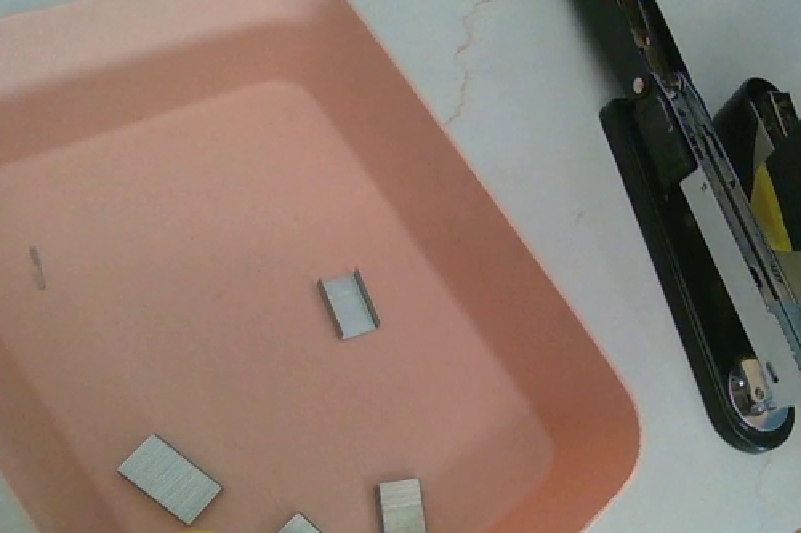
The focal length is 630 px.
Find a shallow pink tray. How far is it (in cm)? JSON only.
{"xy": [209, 144], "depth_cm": 20.1}
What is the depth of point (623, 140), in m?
0.256
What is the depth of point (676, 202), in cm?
24.8
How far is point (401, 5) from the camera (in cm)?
24.7
